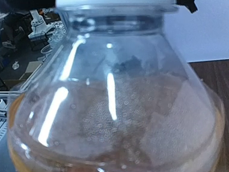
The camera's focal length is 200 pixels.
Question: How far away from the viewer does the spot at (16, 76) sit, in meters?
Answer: 2.661 m.

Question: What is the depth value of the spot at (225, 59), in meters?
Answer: 0.677 m.

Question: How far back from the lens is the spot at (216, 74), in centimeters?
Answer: 59.4 cm.

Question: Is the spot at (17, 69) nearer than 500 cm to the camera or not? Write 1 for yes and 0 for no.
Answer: 1

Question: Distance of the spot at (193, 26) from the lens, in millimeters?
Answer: 644 mm.

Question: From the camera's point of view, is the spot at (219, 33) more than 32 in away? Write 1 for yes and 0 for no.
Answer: 0

